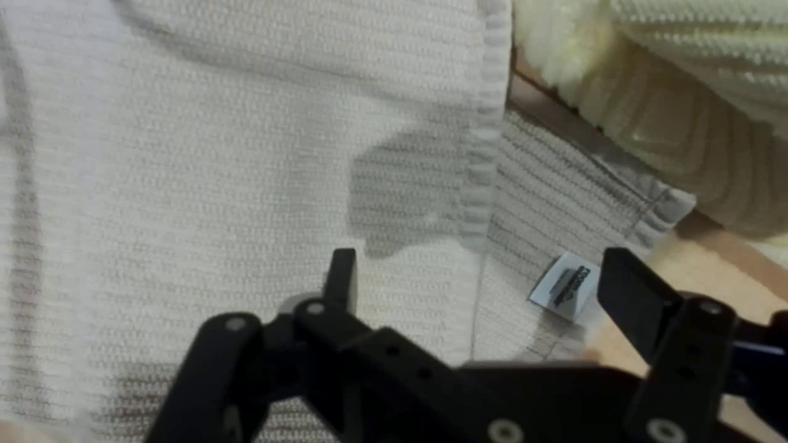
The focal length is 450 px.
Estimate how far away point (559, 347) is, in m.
0.191
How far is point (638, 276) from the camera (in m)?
0.137
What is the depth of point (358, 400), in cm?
9.6
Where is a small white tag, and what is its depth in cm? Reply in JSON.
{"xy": [567, 285], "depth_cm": 18.6}
